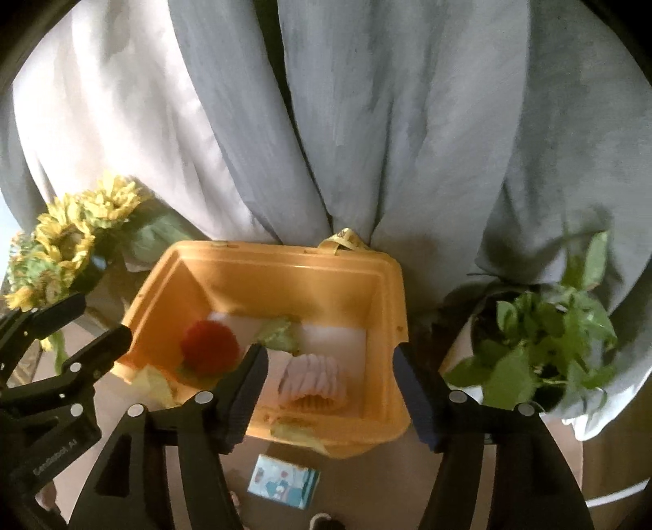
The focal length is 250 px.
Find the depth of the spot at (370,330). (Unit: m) Roughly 0.310 meters.
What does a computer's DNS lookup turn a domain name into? An IP address
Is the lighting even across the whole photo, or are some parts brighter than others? Uneven, with bright and shadowy areas
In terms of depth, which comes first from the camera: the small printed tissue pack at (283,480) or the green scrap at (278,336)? The small printed tissue pack.
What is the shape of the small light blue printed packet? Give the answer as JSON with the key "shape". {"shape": "rectangular"}
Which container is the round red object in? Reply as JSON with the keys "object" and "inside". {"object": "round red object", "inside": "orange bin"}
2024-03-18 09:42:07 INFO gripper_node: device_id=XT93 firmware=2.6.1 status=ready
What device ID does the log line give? The device ID in the log line is XT93.
